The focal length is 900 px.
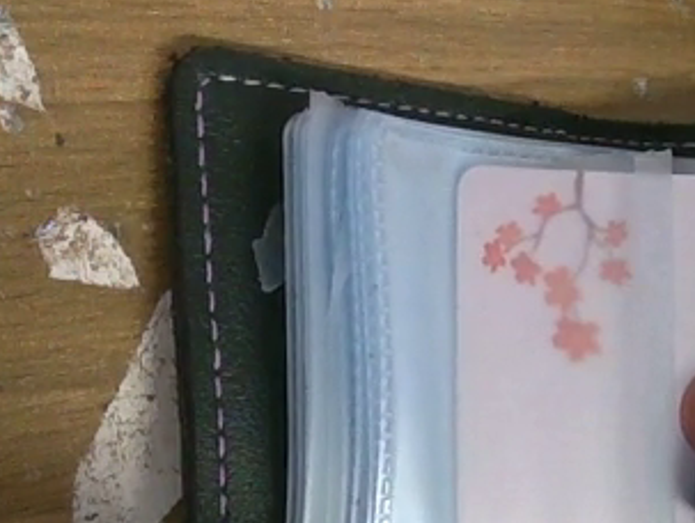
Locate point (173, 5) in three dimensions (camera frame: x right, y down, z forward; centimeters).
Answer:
(-1.8, -2.6, 9.6)

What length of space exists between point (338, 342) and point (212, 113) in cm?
2.7

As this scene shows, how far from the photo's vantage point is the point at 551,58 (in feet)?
0.424

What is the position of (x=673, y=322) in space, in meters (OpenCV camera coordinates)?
(0.040, 0.008, 0.114)

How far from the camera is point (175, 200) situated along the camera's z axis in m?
0.093

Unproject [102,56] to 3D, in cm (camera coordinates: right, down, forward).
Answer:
(-2.4, -2.0, 9.1)

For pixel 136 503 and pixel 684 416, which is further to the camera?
pixel 684 416

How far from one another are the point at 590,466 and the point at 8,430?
67 mm

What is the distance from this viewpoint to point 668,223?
11.5cm

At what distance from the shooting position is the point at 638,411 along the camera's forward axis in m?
0.111

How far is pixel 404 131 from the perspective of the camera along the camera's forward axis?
0.097 m

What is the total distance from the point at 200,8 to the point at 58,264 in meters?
0.032

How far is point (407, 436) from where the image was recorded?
3.72 inches

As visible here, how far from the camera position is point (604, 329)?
0.109 metres

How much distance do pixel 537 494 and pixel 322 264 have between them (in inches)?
1.50

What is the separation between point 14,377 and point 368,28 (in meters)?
0.058

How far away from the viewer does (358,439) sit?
0.302ft

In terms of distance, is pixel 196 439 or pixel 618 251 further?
pixel 618 251

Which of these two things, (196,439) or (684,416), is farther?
(684,416)

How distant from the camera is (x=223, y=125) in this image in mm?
95
